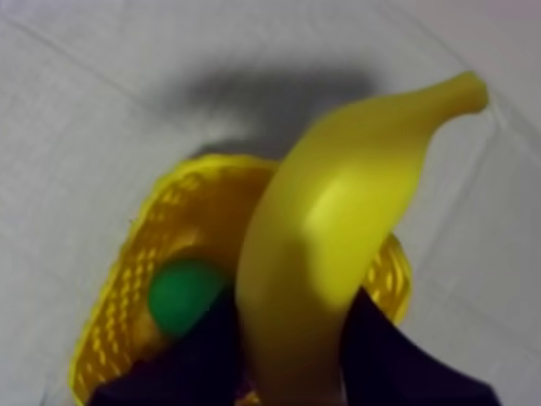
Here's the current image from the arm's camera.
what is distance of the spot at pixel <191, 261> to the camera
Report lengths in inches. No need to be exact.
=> 11 in.
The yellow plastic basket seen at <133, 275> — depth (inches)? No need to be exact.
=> 10 in.
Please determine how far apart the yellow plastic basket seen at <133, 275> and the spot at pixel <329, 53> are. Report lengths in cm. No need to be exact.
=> 23 cm.
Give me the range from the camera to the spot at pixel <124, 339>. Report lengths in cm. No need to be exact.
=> 27 cm.
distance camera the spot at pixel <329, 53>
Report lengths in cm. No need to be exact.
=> 33 cm.
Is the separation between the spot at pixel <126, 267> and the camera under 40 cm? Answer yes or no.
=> Yes.
